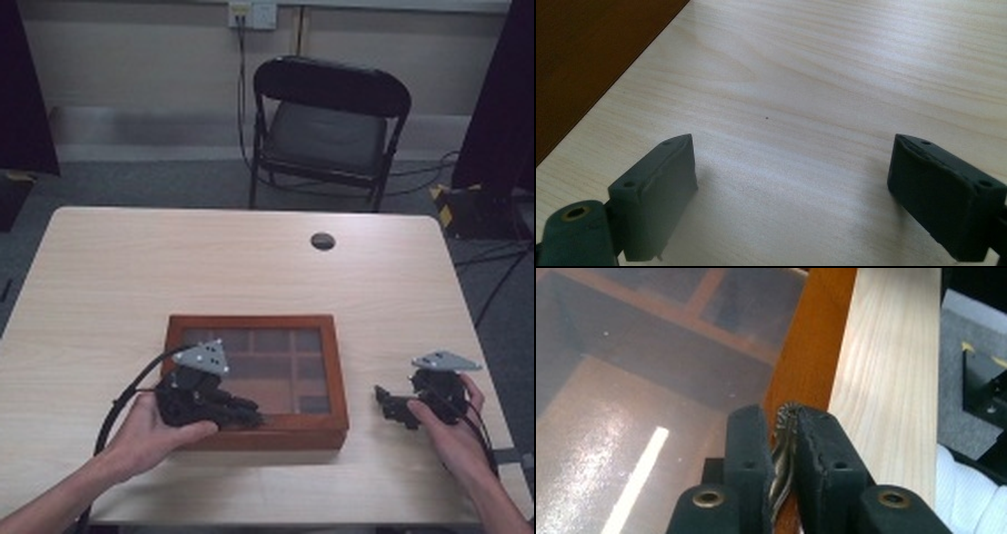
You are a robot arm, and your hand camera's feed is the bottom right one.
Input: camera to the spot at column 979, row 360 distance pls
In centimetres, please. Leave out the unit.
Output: 155.7
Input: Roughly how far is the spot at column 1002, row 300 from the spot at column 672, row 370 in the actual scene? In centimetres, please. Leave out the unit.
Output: 155.4
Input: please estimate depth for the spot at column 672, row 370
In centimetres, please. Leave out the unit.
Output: 18.5
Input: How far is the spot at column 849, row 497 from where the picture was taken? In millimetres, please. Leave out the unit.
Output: 77
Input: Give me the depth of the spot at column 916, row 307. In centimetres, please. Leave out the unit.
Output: 33.3
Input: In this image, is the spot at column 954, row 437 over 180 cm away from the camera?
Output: no
